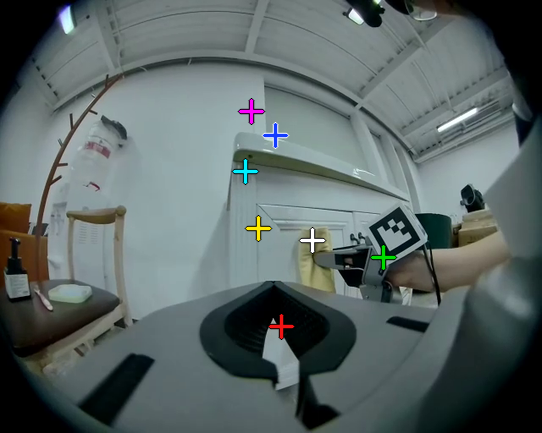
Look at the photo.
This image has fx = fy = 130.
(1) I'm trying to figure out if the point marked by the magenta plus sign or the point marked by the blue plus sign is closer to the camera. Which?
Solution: point marked by the magenta plus sign
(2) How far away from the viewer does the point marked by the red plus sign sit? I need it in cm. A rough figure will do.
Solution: 9
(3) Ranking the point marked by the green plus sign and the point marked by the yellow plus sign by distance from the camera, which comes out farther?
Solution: point marked by the yellow plus sign
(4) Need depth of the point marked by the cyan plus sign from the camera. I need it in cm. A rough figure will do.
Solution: 26
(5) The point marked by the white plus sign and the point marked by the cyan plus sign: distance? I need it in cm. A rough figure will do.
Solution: 20
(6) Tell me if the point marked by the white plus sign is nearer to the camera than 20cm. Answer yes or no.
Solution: No
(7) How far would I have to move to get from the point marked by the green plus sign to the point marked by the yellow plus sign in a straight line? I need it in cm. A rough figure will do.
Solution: 21
